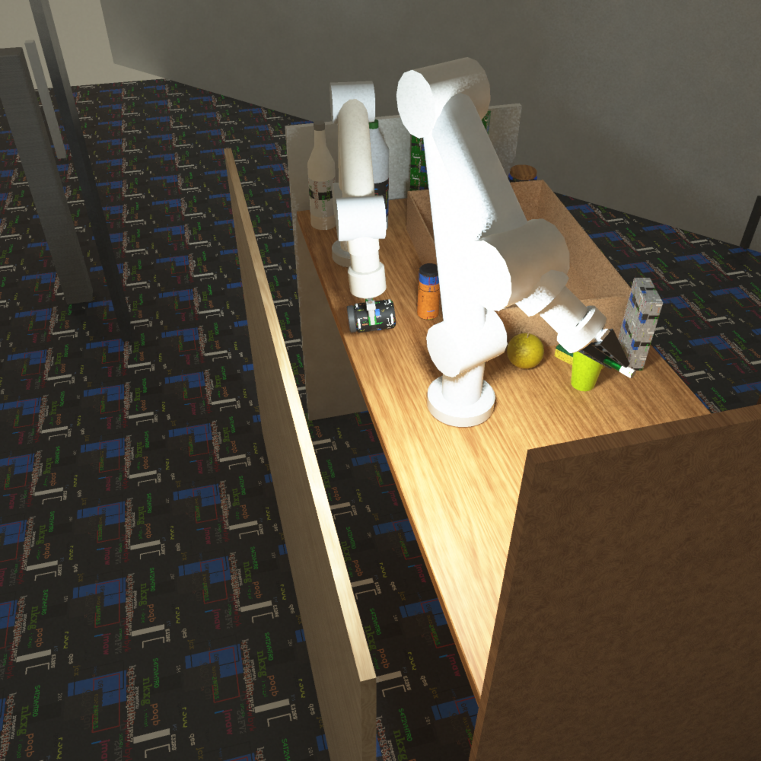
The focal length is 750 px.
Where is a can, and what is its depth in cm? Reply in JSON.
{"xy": [428, 292], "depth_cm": 177.8}
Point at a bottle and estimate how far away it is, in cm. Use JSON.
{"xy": [321, 181], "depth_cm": 207.3}
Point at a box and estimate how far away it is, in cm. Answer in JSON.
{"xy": [640, 321], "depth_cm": 160.6}
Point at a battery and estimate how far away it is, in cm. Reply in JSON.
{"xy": [619, 367], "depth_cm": 115.4}
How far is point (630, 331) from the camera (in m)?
1.67
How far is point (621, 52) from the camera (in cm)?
368.0
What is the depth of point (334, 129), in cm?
214.7
